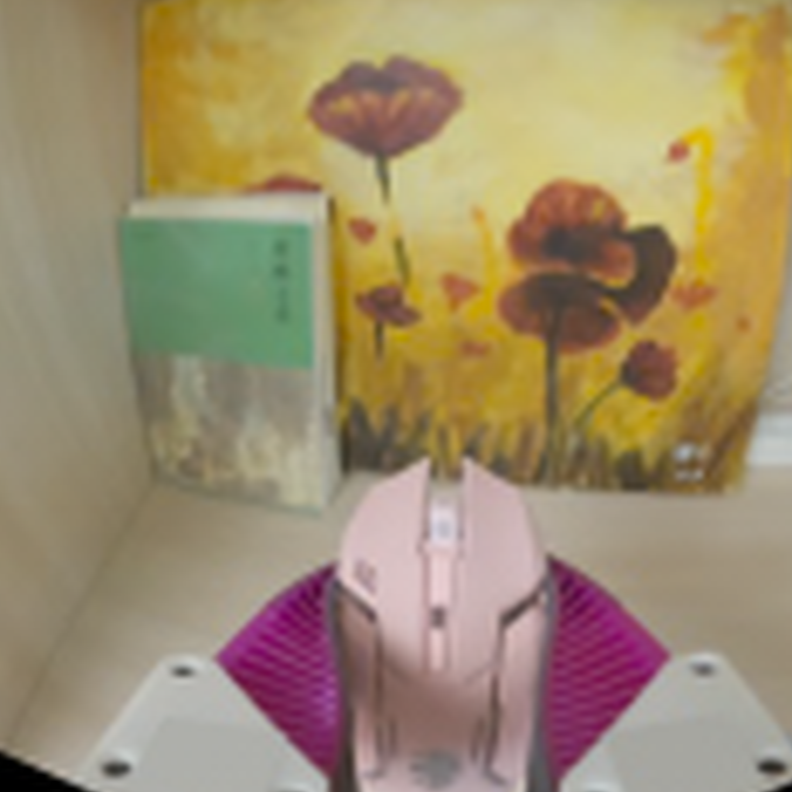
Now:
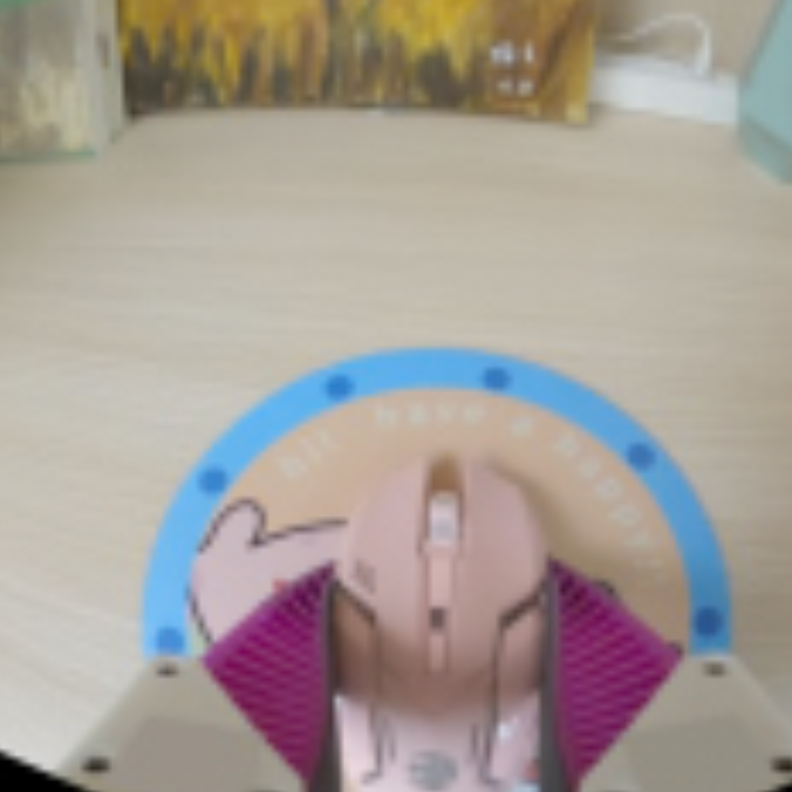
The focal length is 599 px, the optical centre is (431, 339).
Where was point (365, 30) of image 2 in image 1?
[578, 434]
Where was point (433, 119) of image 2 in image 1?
[622, 495]
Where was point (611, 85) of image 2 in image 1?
[752, 448]
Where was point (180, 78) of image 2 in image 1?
[401, 451]
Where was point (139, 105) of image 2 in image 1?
[354, 465]
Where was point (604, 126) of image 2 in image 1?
[746, 488]
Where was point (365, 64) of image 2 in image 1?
[574, 460]
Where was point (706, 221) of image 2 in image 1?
out of view
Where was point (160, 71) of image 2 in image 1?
[380, 443]
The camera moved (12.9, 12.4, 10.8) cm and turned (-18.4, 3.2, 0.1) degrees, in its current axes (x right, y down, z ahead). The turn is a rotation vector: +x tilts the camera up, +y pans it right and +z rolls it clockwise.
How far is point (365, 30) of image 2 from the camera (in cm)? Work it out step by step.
Same point in image 1: (578, 434)
Lens distortion: too large to triangulate
Depth by eye ≈ 34.5 cm
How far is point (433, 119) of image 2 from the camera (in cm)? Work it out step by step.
Same point in image 1: (622, 495)
Lens distortion: too large to triangulate
Depth by eye ≈ 38.3 cm
